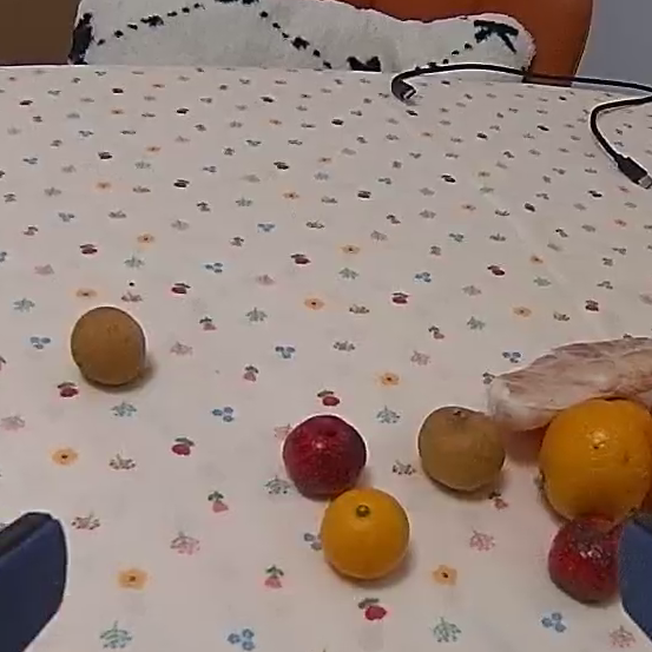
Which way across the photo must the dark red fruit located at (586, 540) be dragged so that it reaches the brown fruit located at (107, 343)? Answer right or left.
left
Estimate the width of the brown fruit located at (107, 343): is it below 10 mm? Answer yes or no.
no
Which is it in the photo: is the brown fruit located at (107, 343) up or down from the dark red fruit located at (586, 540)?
up
